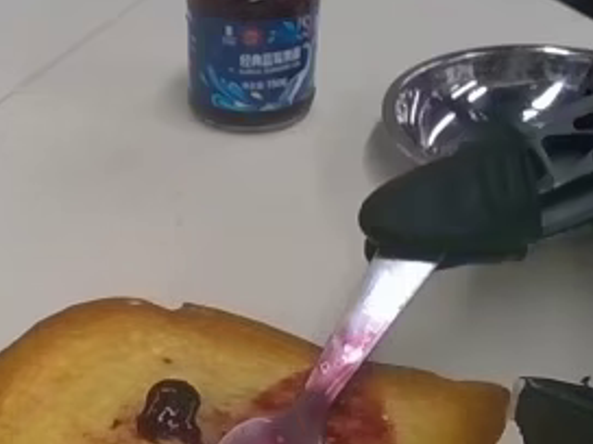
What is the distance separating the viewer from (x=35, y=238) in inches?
12.70

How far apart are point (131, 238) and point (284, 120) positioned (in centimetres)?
10.0

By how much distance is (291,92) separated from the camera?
0.383m

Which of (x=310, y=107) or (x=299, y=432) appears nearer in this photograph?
(x=299, y=432)

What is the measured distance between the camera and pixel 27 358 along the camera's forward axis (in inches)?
9.53

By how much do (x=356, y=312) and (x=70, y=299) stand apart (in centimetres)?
11.5

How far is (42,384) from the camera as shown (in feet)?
0.770

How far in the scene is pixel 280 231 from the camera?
0.334 meters

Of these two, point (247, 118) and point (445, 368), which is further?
point (247, 118)

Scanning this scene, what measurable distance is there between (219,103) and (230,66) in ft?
0.063

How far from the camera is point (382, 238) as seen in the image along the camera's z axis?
22.1 cm

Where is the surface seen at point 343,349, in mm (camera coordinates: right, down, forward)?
(12, 33, 227)

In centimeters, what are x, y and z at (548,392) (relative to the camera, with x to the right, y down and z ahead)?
(2.8, 2.0, 10.2)

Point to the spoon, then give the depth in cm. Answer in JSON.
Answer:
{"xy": [295, 440], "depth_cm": 20.3}

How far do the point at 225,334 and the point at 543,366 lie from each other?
0.337 feet

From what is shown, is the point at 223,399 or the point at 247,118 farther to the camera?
the point at 247,118

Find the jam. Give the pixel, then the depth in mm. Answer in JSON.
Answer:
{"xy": [173, 412], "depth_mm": 221}

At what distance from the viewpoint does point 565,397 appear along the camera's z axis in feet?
0.320

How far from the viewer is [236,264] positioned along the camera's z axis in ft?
1.037
